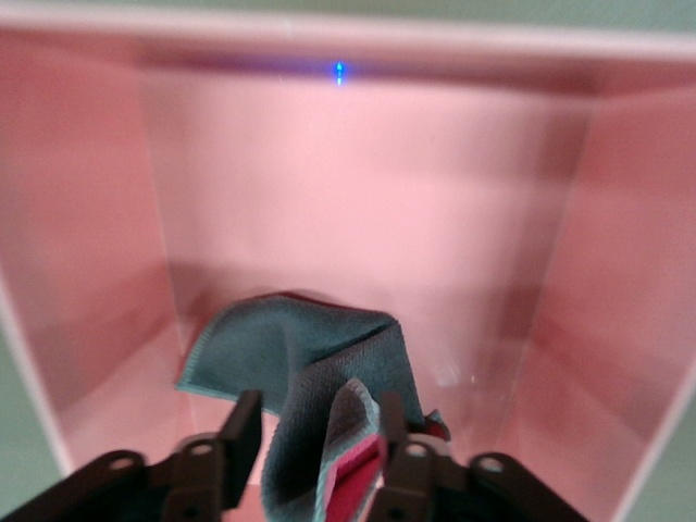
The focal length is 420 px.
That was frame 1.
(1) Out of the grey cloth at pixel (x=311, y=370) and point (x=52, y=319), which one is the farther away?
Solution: The grey cloth at pixel (x=311, y=370)
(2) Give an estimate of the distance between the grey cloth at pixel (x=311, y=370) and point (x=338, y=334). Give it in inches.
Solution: Approximately 1.1 in
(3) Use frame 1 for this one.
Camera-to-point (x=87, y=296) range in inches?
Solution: Approximately 7.0 in
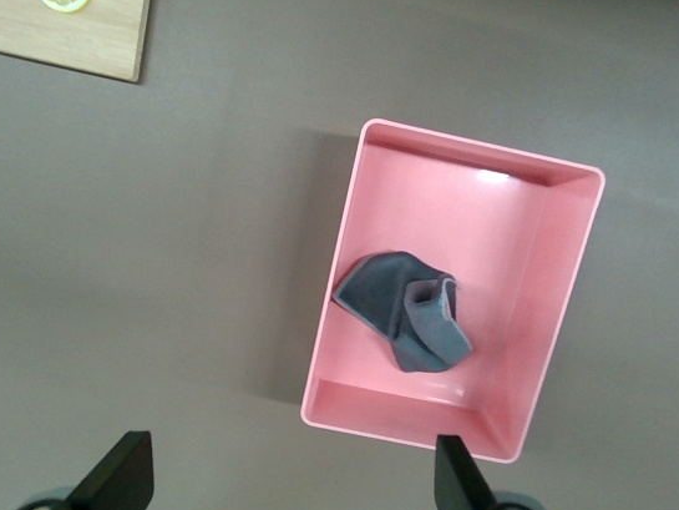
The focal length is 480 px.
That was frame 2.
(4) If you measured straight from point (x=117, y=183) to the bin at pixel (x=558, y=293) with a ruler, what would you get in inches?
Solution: Approximately 20.0 in
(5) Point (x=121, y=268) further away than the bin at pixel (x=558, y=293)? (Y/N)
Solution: Y
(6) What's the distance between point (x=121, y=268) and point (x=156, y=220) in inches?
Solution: Approximately 3.0 in
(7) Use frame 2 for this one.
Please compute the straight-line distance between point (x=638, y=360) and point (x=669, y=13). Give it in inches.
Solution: Approximately 15.8 in
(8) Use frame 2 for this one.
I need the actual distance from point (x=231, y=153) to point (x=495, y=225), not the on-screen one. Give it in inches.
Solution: Approximately 12.6 in
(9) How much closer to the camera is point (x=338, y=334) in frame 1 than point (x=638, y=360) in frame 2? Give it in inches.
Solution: 14.3 in
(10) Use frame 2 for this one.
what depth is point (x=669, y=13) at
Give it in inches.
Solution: Approximately 21.1 in
